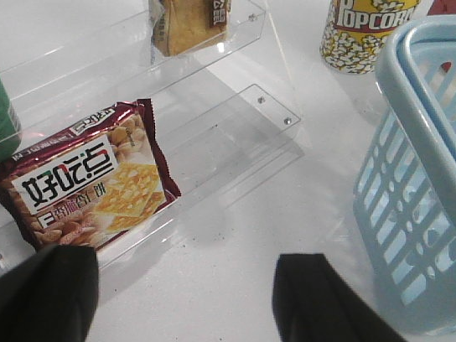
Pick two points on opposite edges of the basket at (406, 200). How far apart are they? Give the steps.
Actual size ≈ 25.4 cm
Edge pixels: (406, 23), (406, 329)
Apparent size = 329 - 23 = 306 px
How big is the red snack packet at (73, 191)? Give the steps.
Actual size ≈ 13.6 cm
Edge pixels: (16, 221), (159, 147)
Apparent size = sqrt((159 - 16)^2 + (221 - 147)^2) = 161 px
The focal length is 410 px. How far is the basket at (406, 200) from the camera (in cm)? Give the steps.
Depth = focal length * actual size / apparent size = 410 * 25.4 / 306 = 34.0 cm
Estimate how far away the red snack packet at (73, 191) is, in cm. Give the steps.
Depth = focal length * actual size / apparent size = 410 * 13.6 / 161 = 34.6 cm
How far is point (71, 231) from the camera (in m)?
0.354
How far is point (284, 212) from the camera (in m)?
0.436
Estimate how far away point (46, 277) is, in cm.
9.9
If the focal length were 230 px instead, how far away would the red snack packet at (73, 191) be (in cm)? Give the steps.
Depth = focal length * actual size / apparent size = 230 * 13.6 / 161 = 19.4 cm
